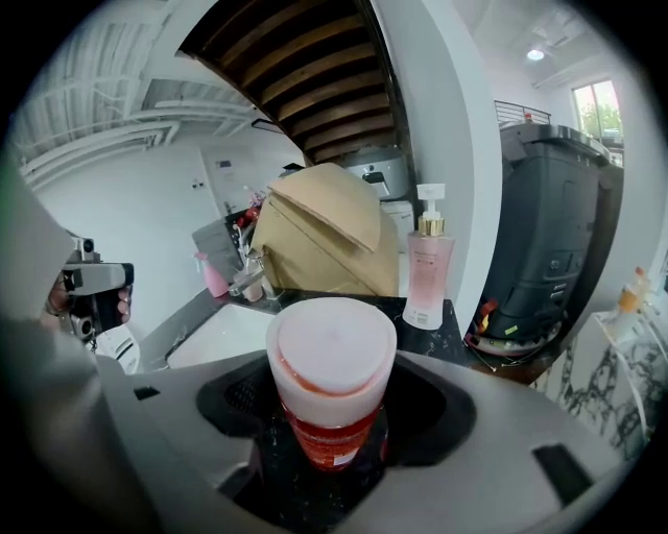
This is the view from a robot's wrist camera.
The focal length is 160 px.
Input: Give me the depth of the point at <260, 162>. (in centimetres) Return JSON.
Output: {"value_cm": 252.0}
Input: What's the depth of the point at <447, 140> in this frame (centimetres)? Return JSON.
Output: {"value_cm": 45.3}
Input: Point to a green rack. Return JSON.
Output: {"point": null}
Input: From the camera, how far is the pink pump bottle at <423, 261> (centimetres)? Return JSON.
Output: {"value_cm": 22.2}
